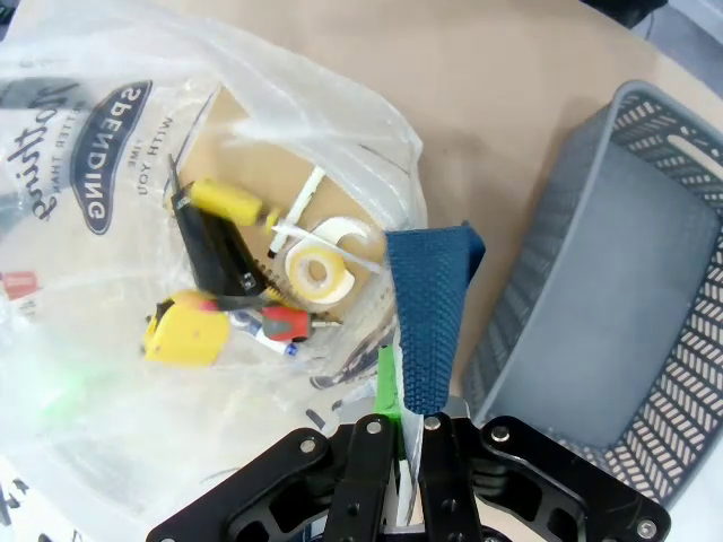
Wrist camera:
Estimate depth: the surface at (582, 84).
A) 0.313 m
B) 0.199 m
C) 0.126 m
A) 0.313 m
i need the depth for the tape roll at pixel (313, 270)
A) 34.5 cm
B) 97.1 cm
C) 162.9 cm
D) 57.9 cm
A) 34.5 cm
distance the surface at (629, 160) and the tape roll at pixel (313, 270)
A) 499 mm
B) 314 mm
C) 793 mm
B) 314 mm
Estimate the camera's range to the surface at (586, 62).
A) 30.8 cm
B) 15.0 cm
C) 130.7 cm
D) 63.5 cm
A) 30.8 cm
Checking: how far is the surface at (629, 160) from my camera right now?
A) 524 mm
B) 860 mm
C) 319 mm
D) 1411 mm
C) 319 mm
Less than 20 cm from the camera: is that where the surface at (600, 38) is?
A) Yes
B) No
B) No
